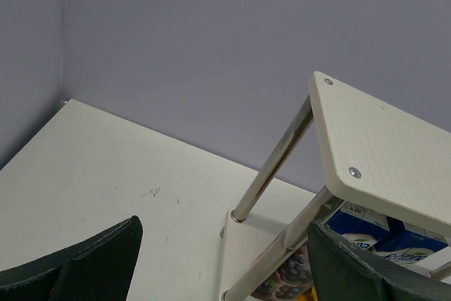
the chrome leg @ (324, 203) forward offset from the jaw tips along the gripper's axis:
8.9 centimeters.
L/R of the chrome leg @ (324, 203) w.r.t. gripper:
Right.
